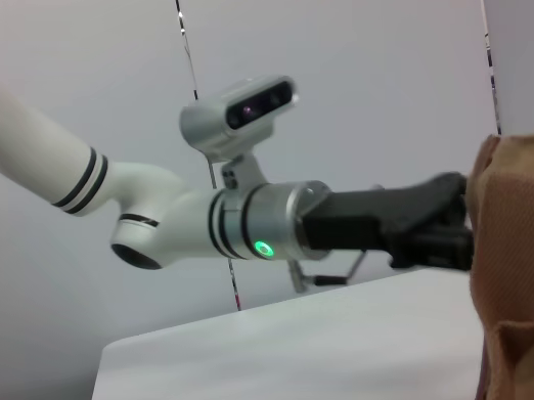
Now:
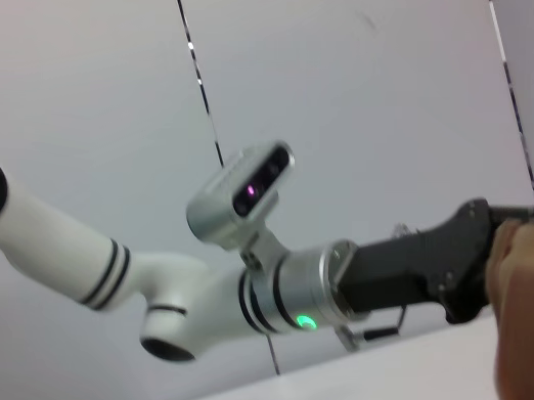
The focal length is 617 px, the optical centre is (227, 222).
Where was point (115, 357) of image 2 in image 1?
[78, 283]
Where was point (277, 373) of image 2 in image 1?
[238, 309]
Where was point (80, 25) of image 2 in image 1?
out of view
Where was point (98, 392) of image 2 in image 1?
[60, 317]
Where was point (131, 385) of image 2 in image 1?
[94, 311]
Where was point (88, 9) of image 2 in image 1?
out of view
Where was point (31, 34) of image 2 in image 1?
out of view
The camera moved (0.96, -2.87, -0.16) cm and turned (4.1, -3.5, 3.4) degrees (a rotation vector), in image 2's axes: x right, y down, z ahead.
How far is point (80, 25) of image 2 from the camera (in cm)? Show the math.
Match in image 1: out of view, so can't triangulate
Depth by eye ≈ 81.5 cm
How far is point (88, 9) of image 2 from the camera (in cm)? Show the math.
Match in image 1: out of view, so can't triangulate
Depth by eye ≈ 81.5 cm
